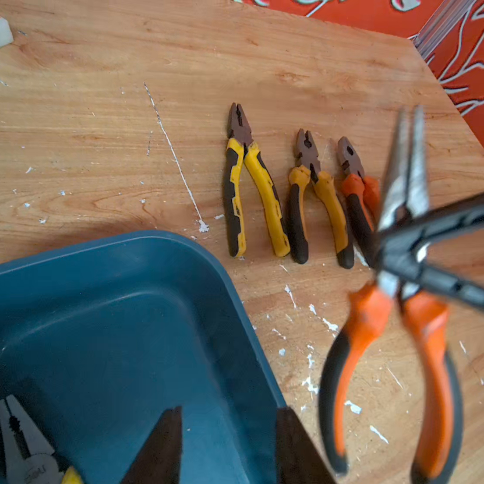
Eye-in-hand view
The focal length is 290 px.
- Where is the tray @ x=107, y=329 left-right relative to the gripper fingers, and how far?
- Left 8.2 centimetres
- how much the gripper must go left-right, up-down and front-back for touching the yellow pliers @ x=241, y=148?
- Right 1.9 centimetres / up 4.2 centimetres / forward 25.8 centimetres
- Moving forward 4 centimetres along where it's aimed, does the hand stay short of the tray? Return a boolean.
- True
